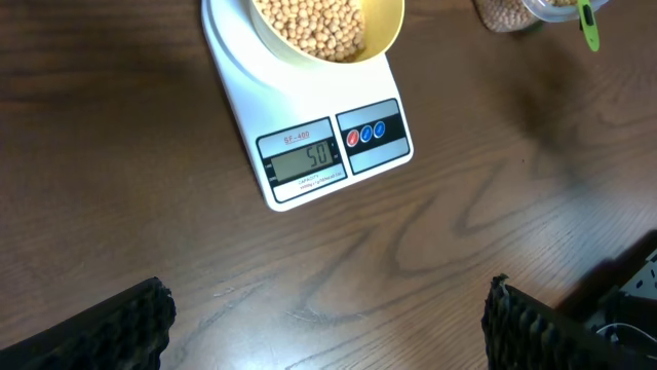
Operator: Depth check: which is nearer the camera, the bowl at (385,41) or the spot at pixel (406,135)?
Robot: the bowl at (385,41)
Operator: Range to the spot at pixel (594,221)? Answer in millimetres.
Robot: about 455 millimetres
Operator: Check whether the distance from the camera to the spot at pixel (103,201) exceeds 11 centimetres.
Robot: yep
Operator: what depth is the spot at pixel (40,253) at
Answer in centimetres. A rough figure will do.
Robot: about 22 centimetres
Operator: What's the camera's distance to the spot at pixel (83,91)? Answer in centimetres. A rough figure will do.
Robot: about 24 centimetres
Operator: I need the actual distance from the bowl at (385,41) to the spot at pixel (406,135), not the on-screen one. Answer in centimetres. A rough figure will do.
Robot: about 10 centimetres
